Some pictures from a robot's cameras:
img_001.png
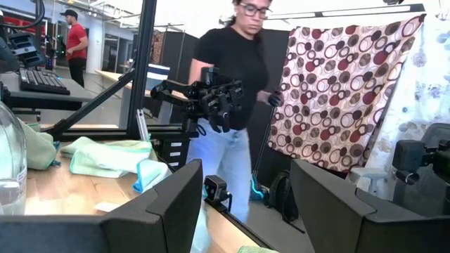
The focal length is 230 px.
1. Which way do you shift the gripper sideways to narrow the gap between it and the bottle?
left
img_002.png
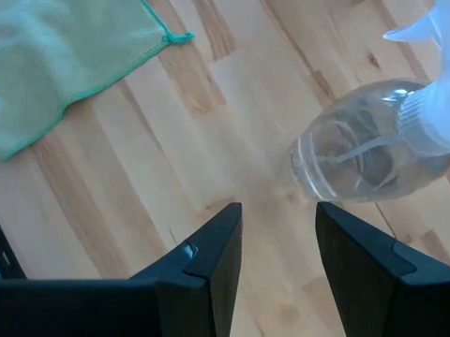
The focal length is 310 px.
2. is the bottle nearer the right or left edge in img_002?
right
